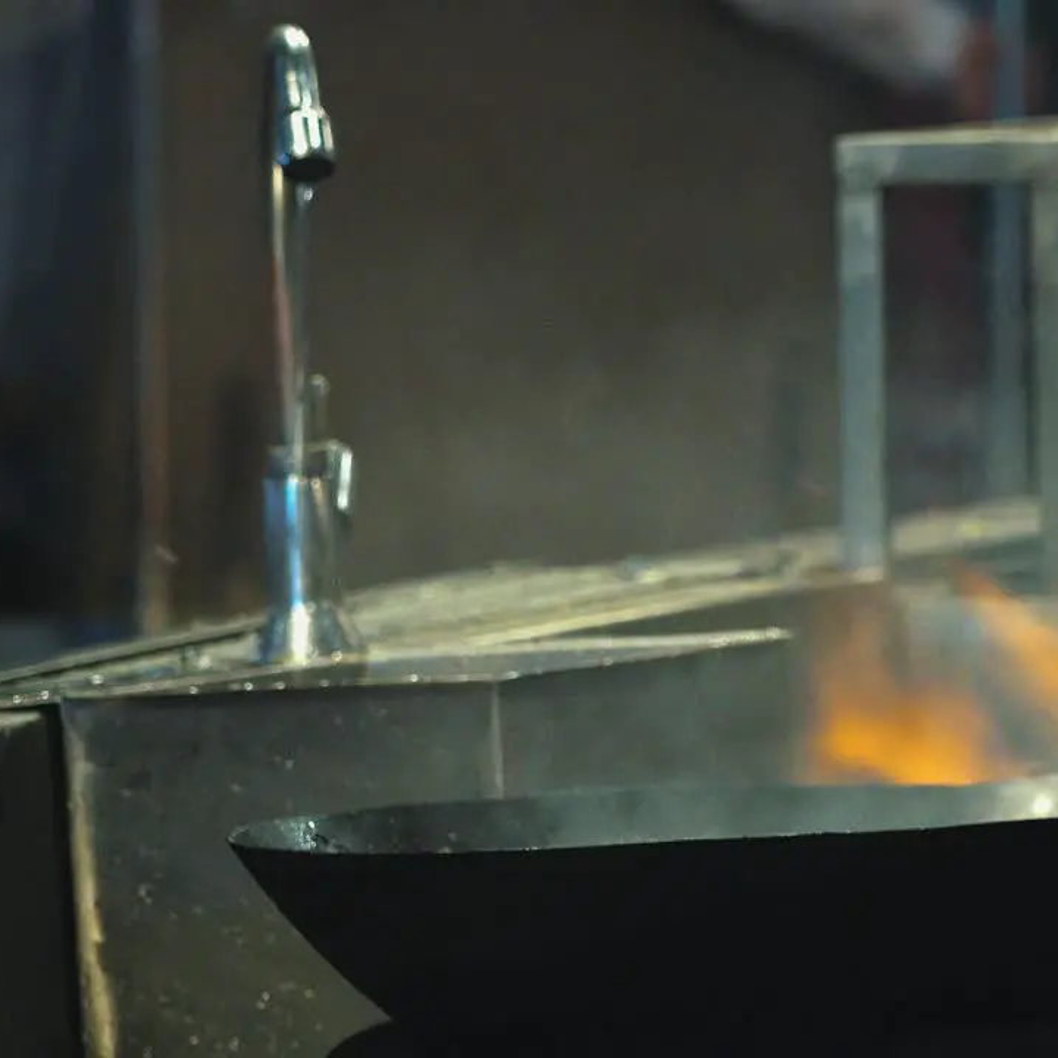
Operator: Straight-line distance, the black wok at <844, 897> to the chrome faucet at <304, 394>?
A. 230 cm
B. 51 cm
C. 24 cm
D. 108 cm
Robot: B
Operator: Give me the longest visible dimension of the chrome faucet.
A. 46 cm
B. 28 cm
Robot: B
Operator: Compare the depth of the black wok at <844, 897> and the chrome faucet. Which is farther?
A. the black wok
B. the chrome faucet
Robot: B
